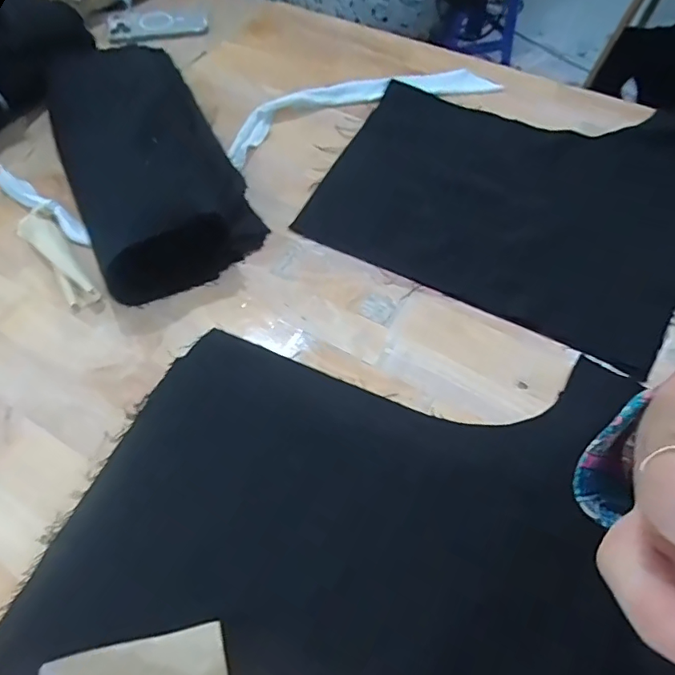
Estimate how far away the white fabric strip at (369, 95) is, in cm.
69.5
